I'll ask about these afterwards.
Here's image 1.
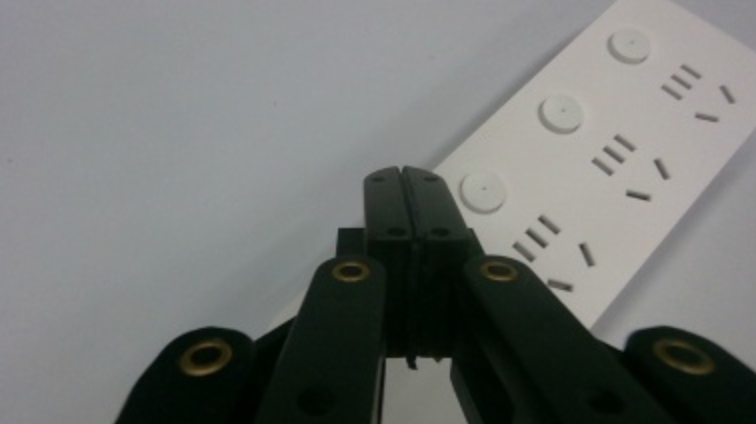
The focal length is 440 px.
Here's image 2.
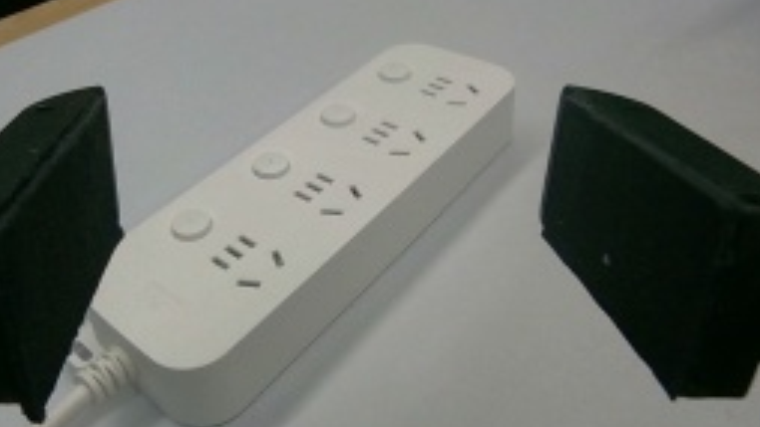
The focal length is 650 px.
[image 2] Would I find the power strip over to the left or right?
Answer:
Left.
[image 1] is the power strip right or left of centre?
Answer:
Right.
